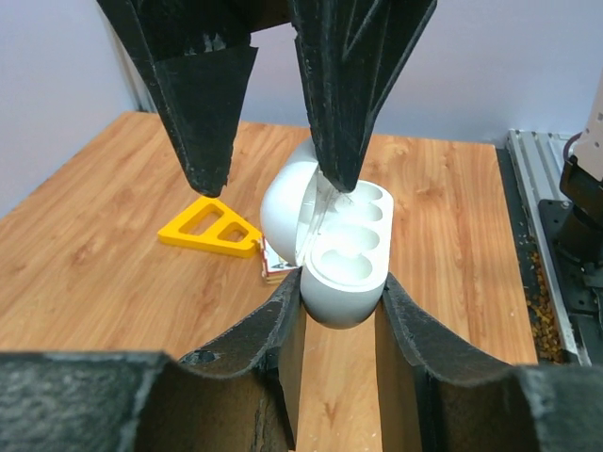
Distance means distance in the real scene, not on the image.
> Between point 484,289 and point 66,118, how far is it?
27.3 in
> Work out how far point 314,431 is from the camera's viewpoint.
14.4 in
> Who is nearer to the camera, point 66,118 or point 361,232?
point 361,232
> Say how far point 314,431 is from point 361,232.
12.0 in
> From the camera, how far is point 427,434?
2.3 in
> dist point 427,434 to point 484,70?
29.0 in
